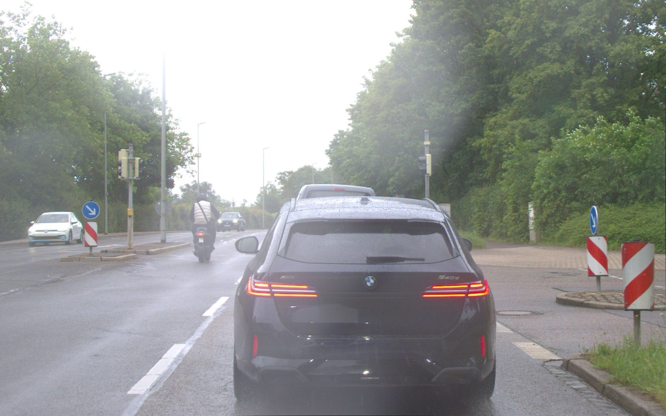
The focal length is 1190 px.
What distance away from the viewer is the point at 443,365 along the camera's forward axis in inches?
295

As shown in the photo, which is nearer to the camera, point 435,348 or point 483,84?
point 435,348

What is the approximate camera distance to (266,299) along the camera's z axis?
7581 millimetres

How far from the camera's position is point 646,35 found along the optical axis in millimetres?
45108

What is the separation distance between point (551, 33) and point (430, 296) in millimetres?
41866

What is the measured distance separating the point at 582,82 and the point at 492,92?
713cm

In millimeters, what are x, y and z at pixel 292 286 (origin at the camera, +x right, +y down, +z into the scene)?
(-241, 521, 7561)

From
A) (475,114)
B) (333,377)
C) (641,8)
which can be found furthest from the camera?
(475,114)

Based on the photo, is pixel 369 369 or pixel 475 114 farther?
pixel 475 114

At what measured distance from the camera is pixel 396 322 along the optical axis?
7.53m

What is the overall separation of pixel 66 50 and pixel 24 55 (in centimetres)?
270

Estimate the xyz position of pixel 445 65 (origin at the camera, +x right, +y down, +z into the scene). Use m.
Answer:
(5.17, -6.20, 53.66)

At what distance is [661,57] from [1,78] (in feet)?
134

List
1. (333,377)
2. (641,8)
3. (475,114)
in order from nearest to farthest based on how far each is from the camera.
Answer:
(333,377), (641,8), (475,114)

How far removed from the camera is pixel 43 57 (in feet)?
222

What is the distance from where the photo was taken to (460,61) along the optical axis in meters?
54.6

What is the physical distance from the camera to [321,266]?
7.62m

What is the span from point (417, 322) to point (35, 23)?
69.7 metres

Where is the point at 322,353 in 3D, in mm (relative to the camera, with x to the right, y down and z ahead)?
(-53, 932, 7470)

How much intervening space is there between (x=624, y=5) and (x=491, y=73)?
7124mm

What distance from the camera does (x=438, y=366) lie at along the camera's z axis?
754 cm

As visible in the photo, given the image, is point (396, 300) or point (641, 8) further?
point (641, 8)

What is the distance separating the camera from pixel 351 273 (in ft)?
24.8
